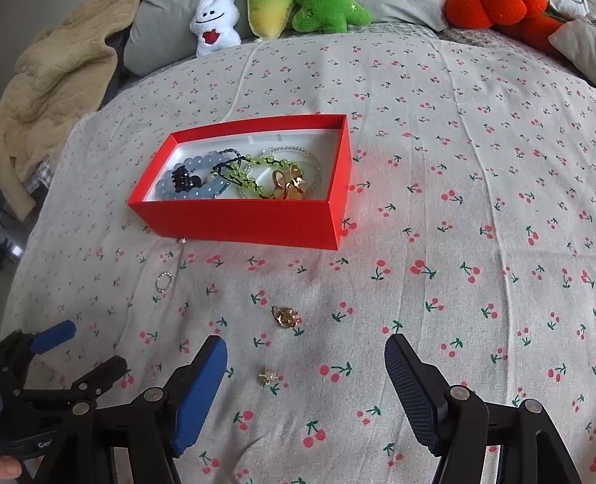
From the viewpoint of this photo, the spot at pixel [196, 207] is 19 centimetres away.
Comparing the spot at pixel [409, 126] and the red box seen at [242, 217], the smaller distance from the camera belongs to the red box seen at [242, 217].
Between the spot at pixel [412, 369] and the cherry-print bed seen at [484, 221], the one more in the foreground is the spot at pixel [412, 369].
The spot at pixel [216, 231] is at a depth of 22 centimetres.
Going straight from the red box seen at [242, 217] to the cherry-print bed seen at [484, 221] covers 19 centimetres.
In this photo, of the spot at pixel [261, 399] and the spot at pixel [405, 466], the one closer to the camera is the spot at pixel [405, 466].
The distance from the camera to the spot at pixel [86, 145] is 48 centimetres.
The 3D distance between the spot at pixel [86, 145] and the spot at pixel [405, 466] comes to 76 centimetres.
